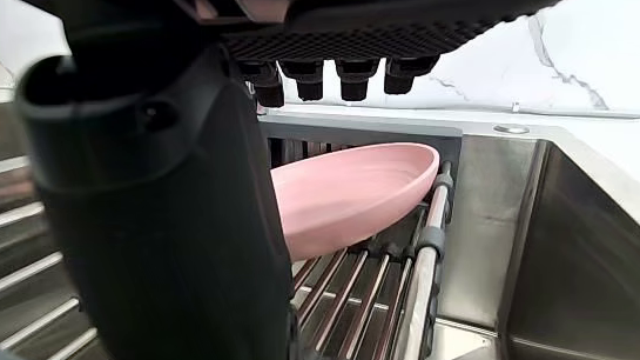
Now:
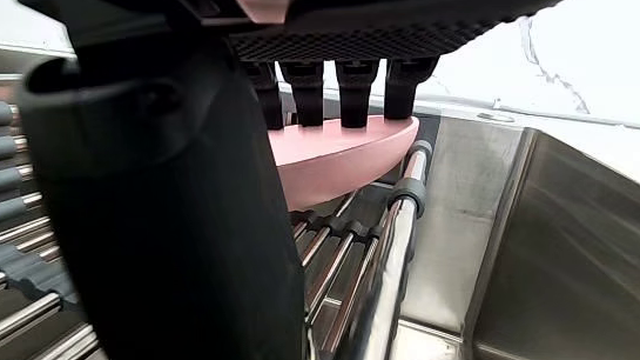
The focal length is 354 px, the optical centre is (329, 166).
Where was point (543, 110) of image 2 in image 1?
[561, 110]
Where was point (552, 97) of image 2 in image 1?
[569, 97]
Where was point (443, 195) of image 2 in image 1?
[467, 204]
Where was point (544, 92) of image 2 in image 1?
[560, 92]
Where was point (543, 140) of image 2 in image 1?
[555, 151]
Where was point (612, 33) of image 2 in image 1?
[623, 31]
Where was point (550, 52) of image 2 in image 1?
[563, 54]
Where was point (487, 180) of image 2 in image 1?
[508, 188]
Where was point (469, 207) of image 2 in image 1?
[492, 213]
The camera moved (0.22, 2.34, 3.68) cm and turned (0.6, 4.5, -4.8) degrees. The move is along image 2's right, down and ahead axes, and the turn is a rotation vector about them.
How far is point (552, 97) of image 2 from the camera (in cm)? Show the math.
In image 1: (569, 97)
Lens distortion: small
Without the rotation = (569, 97) rotated by (-0.6, -4.5, 4.8) degrees = (534, 122)
Shift in y = 122 − 97 = 25 px
Pixels from centre = 122 − 166 = -44 px
Depth = (focal length × move down − pixels from centre × move ahead) ÷ shift = (354 × 2.34 − (-44) × 3.68) ÷ 25 = (828.36 − (-161.92)) ÷ 25 = 990.28 ÷ 25 = 39.6 cm
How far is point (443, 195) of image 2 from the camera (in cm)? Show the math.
In image 1: (467, 204)
Lens distortion: small
Without the rotation = (467, 204) rotated by (-0.6, -4.5, 4.8) degrees = (432, 217)
Shift in y = 217 − 195 = 22 px
Pixels from centre = 217 − 166 = 51 px
Depth = (focal length × move down − pixels from centre × move ahead) ÷ shift = (354 × 2.34 − 51 × 3.68) ÷ 22 = (828.36 − 187.68) ÷ 22 = 640.68 ÷ 22 = 29.1 cm
